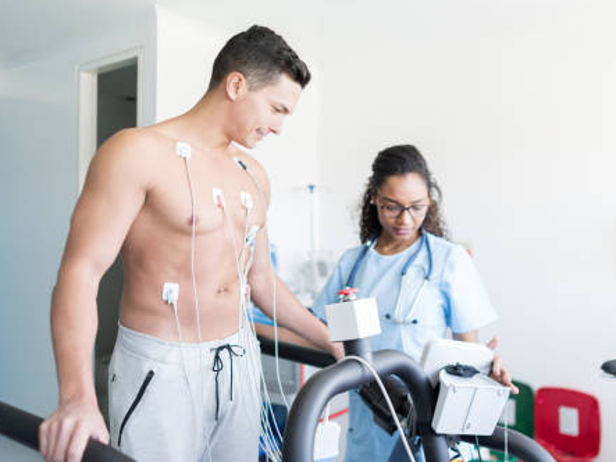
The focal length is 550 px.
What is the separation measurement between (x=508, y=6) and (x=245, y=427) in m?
2.28

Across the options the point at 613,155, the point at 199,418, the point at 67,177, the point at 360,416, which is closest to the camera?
the point at 199,418

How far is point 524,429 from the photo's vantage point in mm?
2733

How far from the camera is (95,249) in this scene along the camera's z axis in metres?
1.05

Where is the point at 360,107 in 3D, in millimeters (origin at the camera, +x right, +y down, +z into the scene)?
(330, -764, 3430)

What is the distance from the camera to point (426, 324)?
5.08 feet

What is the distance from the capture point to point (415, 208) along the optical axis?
163cm

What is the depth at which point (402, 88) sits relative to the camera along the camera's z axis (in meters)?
3.24

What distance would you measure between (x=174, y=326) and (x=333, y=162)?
245 centimetres

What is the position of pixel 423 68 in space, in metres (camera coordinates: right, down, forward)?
(0.66, -0.93, 3.15)

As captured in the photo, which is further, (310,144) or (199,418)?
(310,144)

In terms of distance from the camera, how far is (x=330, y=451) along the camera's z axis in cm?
102

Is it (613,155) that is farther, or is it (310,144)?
(310,144)

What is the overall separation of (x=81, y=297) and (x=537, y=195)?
2373 millimetres

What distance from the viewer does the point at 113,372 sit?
1.24 m

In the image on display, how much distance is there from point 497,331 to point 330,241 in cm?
119

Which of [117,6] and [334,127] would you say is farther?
[334,127]

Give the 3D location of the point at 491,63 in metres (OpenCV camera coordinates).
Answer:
(0.97, -0.89, 2.91)

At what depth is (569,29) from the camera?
2.66 meters

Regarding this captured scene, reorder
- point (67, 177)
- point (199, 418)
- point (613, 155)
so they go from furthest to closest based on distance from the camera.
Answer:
1. point (67, 177)
2. point (613, 155)
3. point (199, 418)

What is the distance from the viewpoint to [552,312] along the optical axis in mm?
2689

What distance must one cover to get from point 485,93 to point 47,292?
2653 millimetres

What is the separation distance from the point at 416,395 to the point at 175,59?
232cm
